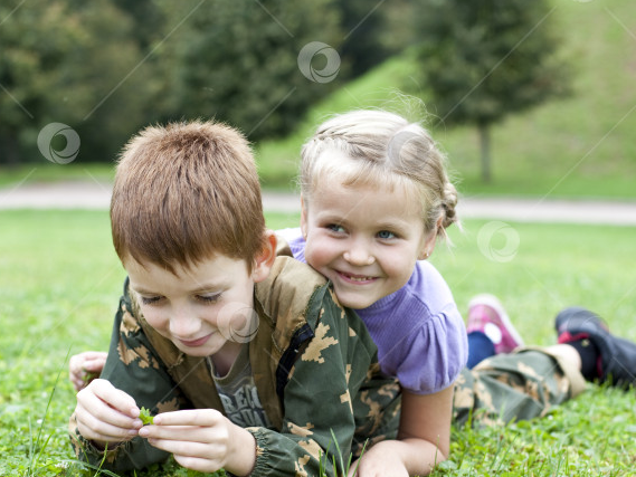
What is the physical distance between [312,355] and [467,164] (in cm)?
2686

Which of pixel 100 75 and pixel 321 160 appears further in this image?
pixel 100 75

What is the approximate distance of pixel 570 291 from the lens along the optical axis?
768 centimetres

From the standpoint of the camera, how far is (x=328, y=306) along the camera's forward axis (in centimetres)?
255

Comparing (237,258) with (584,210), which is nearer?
(237,258)

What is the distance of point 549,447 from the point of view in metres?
3.11

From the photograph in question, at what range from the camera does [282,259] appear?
104 inches

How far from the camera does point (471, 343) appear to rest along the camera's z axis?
4575mm

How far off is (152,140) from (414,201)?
877mm

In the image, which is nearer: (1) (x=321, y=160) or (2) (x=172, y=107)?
(1) (x=321, y=160)

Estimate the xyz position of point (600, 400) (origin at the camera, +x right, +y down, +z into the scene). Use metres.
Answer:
(1.38, 0.79, 3.89)

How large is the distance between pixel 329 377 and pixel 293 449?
25cm

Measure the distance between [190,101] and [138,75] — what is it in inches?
518

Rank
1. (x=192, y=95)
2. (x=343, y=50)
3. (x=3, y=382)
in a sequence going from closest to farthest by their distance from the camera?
(x=3, y=382) → (x=192, y=95) → (x=343, y=50)

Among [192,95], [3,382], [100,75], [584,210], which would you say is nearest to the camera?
[3,382]

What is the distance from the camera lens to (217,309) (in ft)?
7.70

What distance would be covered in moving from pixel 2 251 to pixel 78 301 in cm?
488

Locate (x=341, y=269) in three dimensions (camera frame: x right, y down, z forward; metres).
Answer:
(0.08, 0.11, 2.67)

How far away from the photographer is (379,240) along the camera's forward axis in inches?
104

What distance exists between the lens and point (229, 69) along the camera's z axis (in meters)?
23.9

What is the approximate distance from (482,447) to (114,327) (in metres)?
1.49

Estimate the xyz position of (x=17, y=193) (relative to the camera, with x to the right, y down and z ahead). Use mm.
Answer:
(-9028, -1343, 23663)

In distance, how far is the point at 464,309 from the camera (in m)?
6.37
